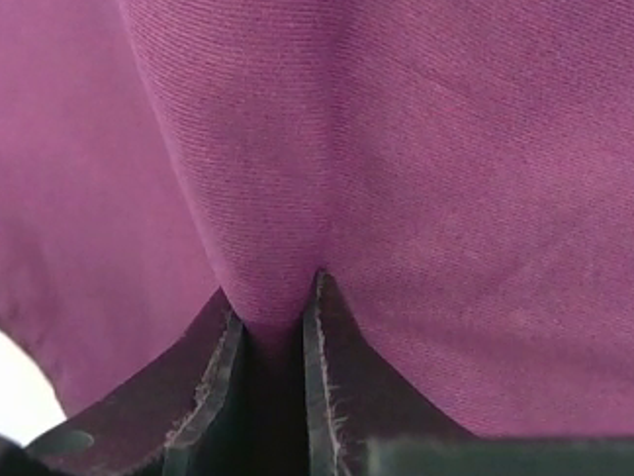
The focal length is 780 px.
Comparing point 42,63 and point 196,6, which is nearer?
point 196,6

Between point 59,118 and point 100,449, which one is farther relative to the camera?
point 59,118

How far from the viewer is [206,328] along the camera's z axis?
4.54 inches

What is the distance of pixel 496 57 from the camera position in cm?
14.7

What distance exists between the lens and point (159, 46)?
122mm

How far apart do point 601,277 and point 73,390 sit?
0.460ft

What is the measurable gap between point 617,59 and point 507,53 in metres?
0.02

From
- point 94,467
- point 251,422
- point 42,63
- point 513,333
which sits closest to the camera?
point 94,467

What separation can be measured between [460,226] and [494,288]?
0.02m

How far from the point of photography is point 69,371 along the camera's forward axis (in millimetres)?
213

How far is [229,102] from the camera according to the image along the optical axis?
124mm

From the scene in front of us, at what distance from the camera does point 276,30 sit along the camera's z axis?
0.405 ft

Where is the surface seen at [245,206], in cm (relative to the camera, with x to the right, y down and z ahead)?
(-1.2, -0.5, 13.0)

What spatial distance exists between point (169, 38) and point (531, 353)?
0.332 ft

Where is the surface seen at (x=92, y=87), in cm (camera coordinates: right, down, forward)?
(-5.5, -3.7, 18.7)

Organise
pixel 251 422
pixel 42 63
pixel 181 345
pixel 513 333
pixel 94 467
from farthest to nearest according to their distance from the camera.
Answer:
pixel 42 63 → pixel 513 333 → pixel 251 422 → pixel 181 345 → pixel 94 467

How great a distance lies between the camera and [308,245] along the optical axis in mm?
140

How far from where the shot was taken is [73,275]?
207 mm

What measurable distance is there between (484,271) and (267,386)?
5.5cm

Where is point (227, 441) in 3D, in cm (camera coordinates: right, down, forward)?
(-1.1, 2.6, 9.9)

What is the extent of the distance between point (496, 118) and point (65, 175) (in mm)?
112

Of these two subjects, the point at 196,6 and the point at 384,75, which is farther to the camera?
the point at 384,75

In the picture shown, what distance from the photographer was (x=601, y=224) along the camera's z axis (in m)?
0.16
